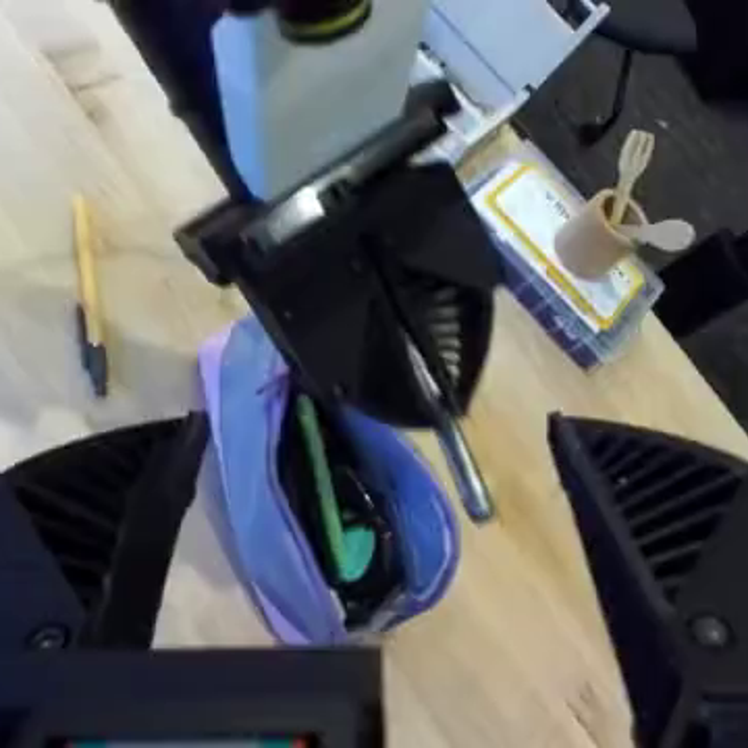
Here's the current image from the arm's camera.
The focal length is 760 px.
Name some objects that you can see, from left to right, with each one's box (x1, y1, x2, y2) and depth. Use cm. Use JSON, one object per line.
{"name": "yellow pen", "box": [73, 195, 108, 397], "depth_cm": 48.4}
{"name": "purple pencil case", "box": [199, 318, 459, 646], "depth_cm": 45.1}
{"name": "clear plastic box", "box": [461, 131, 663, 368], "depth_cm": 65.9}
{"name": "beige cup", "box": [555, 189, 648, 278], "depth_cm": 65.0}
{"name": "wooden fork", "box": [609, 129, 654, 224], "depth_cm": 63.9}
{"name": "wooden spoon", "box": [615, 218, 696, 253], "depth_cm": 61.2}

